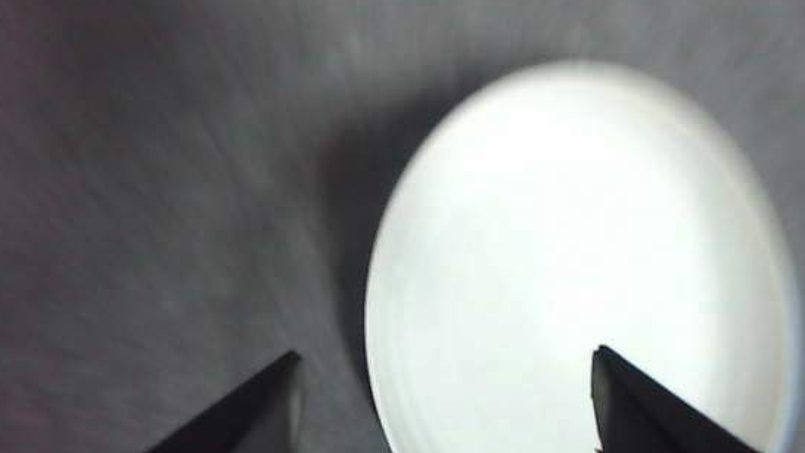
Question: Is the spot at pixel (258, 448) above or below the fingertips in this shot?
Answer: The spot at pixel (258, 448) appears below the fingertips in the shot.

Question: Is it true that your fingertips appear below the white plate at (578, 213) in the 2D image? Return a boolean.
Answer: True.

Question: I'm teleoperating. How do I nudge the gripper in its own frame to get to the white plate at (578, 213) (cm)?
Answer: The hand-frame displacement from the fingertips to the white plate at (578, 213) is 5.5 cm to the right, 3.4 cm down and 17.0 cm forward.

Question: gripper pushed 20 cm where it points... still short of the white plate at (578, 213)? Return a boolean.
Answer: false

